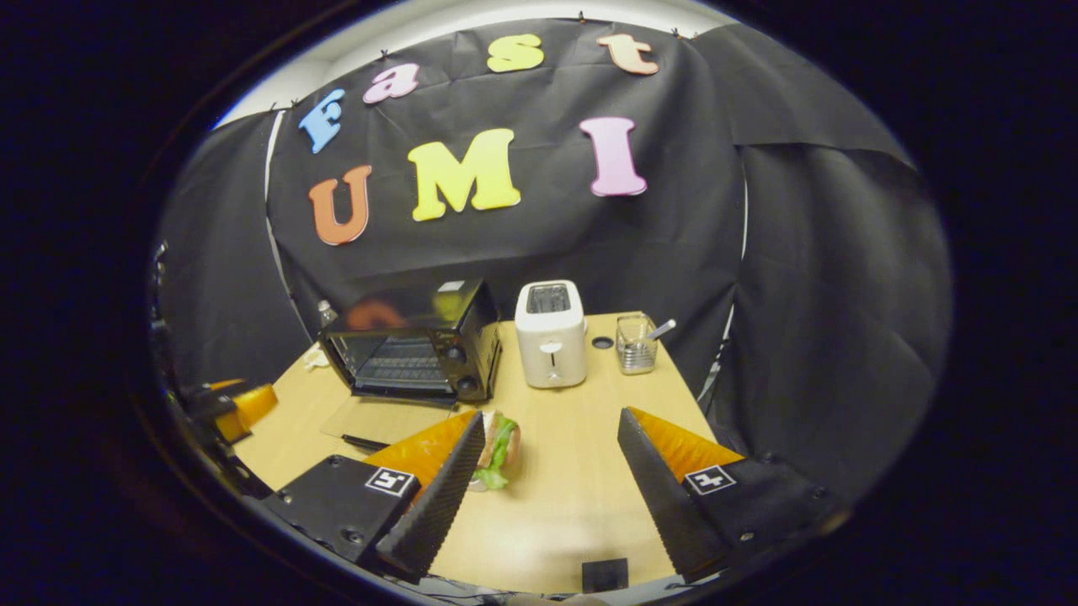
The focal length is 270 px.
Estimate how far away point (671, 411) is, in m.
0.401
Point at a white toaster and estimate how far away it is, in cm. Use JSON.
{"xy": [552, 325], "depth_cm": 45.4}
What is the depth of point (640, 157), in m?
0.652
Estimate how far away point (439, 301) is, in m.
0.497
